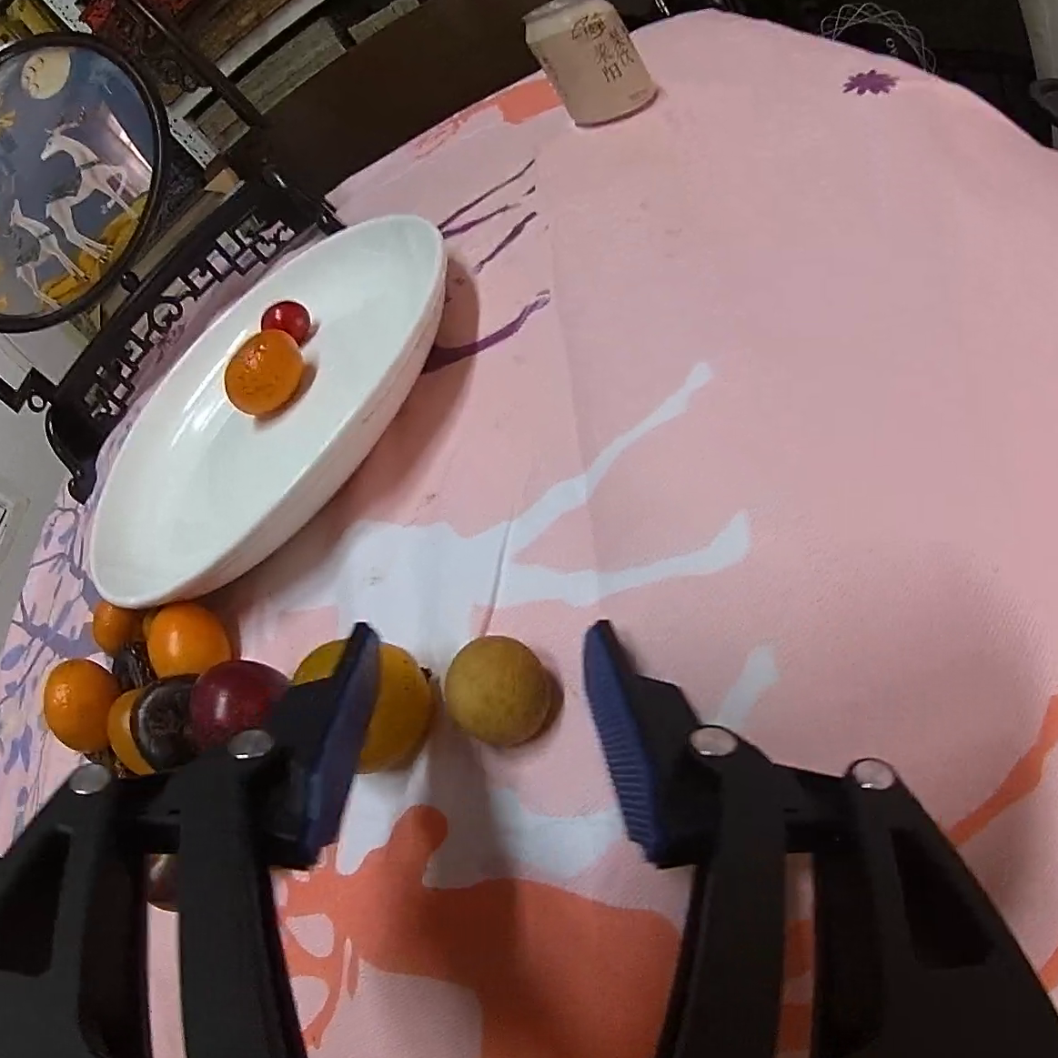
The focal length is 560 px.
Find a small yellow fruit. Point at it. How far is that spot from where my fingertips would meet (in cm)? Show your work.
Where the fingertips would meet: pixel (487, 651), depth ≈ 12.9 cm
Small yellow fruit: pixel (498, 687), depth ≈ 11.6 cm
Ahead = object depth − fingertip depth = 11.6 − 12.9 = -1.3 cm
Right of the fingertips ≈ 0.2 cm
Down from the fingertips ≈ 0.5 cm
Straight-line distance = √(ahead² + right² + down²) = √((-1.3)² + 0.2² + 0.5²) = 1.4 cm
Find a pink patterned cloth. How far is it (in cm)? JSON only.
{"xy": [811, 378], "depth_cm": 13.0}
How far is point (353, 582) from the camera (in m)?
0.188
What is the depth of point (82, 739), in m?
0.170
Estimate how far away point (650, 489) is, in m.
0.143
